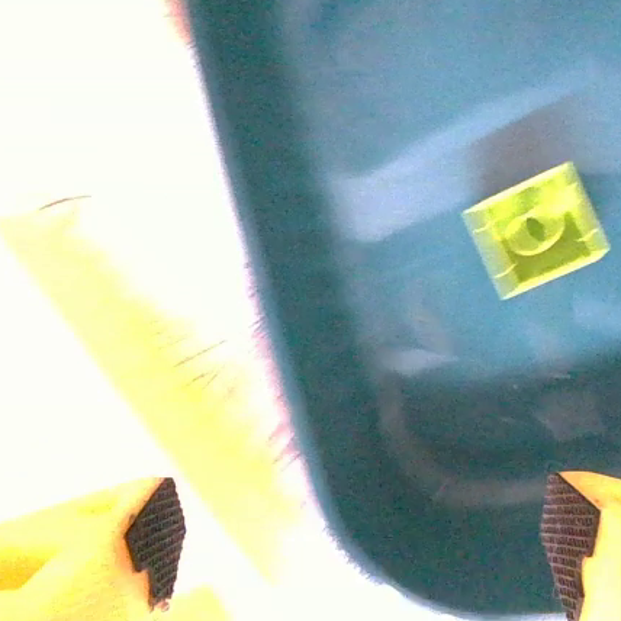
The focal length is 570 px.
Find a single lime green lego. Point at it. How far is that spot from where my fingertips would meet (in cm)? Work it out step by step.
Where the fingertips would meet: pixel (364, 501), depth ≈ 9.3 cm
Single lime green lego: pixel (537, 228), depth ≈ 20.0 cm
Ahead = object depth − fingertip depth = 20.0 − 9.3 = 10.7 cm
Right of the fingertips ≈ 6.3 cm
Down from the fingertips ≈ -5.6 cm
Straight-line distance = √(ahead² + right² + down²) = √(10.7² + 6.3² + (-5.6)²) = 13.6 cm
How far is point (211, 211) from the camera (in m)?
0.23
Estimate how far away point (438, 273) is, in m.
0.21
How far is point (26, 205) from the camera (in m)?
0.26
